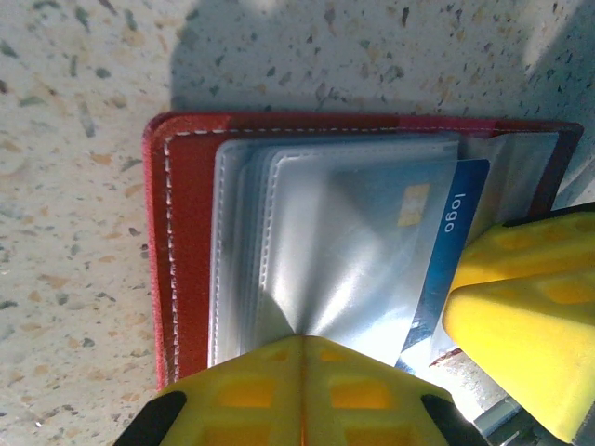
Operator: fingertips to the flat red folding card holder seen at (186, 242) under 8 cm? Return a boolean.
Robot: True
